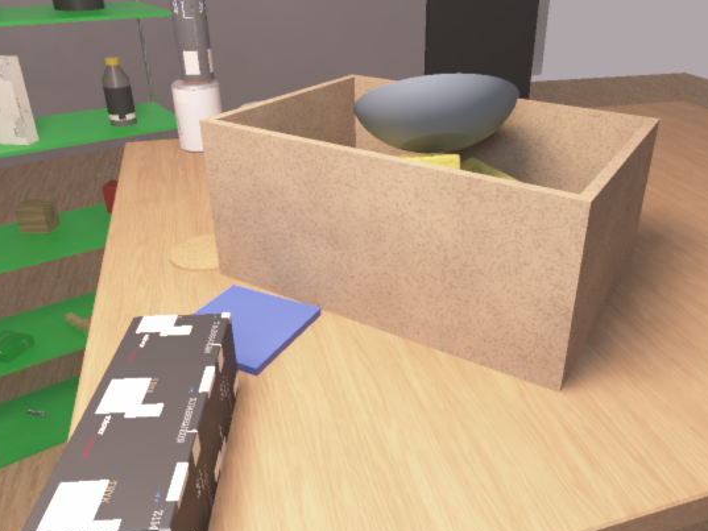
The tile at (261, 324) closer than 0.38 meters to the lens? Yes or no? No.
Depth order question: does the can at (193, 110) come after the surface at (570, 137) going away from the camera? Yes or no? Yes.
How far is the bowl at (437, 111) away from the surface at (543, 372) (meters)? Around 0.255 meters.
quick check: the surface at (162, 507) or the bowl at (437, 111) closer to cam? The surface at (162, 507).
